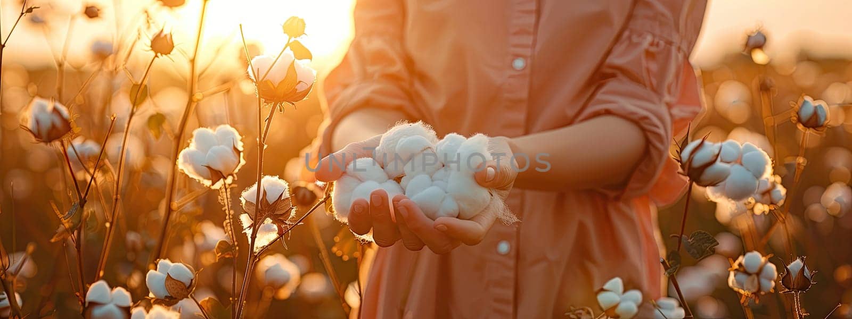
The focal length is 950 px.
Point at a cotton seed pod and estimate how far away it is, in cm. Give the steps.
Pixel: (282, 78)
Edges: (248, 70), (313, 85)
Span in the image = √((313 - 248)² + (85 - 70)²) = 67 px
True span ≈ 7.5 cm
Depth = focal length × true span / span in the image = 950 × 7.5 / 67 = 106.3 cm
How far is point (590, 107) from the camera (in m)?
1.425
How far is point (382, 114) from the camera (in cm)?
147.4
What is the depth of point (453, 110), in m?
1.528
